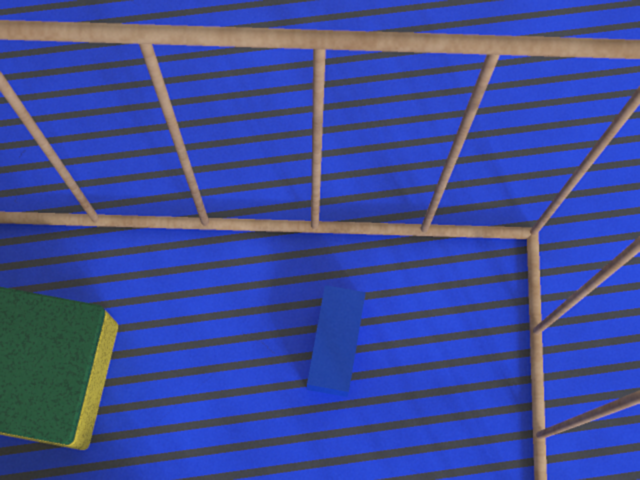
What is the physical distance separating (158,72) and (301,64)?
0.188 meters

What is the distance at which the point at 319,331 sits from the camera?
0.428 m

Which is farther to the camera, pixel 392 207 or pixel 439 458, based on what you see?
pixel 392 207

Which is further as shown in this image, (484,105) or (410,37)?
(484,105)

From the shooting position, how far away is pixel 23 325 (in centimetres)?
40.9

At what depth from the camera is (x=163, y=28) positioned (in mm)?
277

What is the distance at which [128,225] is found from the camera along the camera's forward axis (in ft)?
1.488

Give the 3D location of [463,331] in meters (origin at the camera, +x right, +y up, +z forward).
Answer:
(0.064, -0.041, 0.447)

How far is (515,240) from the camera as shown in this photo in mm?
459

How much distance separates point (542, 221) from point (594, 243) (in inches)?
1.60

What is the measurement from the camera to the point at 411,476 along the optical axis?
42.9 cm

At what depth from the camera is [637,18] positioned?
0.491 metres

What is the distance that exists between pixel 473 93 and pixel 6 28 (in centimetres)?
14.0

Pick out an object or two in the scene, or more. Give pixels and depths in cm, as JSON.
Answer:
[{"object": "block", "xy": [336, 341], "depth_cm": 42.7}]

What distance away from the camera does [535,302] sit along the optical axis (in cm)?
44.5

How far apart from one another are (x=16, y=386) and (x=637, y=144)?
0.301 meters

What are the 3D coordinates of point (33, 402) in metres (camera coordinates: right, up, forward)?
(-0.115, -0.065, 0.400)

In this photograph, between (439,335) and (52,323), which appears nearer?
(52,323)
